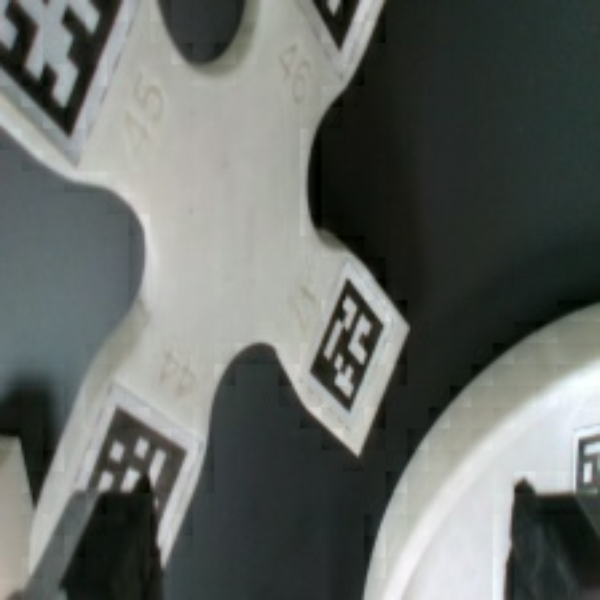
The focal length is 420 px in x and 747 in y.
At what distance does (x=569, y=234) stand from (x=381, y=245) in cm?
6.1

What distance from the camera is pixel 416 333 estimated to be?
0.503ft

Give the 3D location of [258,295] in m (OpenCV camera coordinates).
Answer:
(-0.012, 0.000, 0.112)

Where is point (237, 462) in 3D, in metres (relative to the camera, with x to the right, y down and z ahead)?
(-0.028, 0.039, 0.175)

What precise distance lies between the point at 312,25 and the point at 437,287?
2.86 inches

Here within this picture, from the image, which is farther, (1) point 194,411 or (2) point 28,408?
(2) point 28,408

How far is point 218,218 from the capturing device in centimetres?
10.3

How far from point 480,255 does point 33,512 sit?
0.197 m

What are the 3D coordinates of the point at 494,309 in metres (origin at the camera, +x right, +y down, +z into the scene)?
(0.066, 0.003, 0.148)

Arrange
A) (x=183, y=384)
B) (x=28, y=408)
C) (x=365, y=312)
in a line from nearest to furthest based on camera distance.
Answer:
(x=183, y=384) < (x=365, y=312) < (x=28, y=408)

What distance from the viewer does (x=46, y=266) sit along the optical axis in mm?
159

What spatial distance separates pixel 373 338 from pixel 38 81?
3.81 inches

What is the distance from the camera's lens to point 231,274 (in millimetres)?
107

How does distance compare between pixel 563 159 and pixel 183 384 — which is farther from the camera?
pixel 563 159

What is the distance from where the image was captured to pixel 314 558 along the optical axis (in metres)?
0.185

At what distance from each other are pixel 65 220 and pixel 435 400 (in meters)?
0.141

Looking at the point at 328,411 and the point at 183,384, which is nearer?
the point at 183,384

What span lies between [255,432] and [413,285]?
7.0 centimetres

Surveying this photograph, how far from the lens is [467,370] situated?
15.5 centimetres

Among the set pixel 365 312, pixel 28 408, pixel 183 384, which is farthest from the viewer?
pixel 28 408

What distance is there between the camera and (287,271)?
0.115 metres

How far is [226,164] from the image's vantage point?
0.331 ft

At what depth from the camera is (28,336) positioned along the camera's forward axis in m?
0.168
